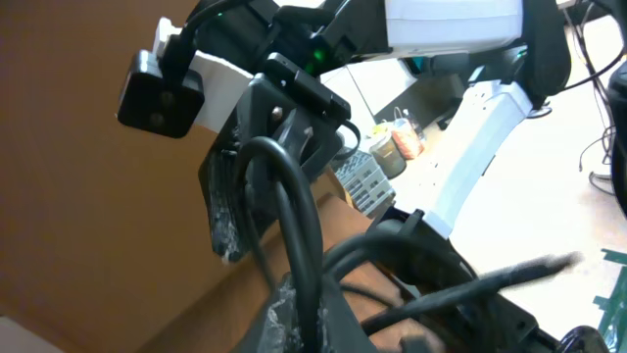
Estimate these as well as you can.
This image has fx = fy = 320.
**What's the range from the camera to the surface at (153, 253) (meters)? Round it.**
0.83 m.

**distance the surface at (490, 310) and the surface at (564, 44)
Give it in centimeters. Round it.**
32 cm.

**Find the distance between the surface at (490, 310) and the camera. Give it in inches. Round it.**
14 in.

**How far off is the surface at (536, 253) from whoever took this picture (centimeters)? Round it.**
133 cm.

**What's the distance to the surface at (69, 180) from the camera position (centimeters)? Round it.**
74 cm.

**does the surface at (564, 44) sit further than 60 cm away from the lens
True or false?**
False.

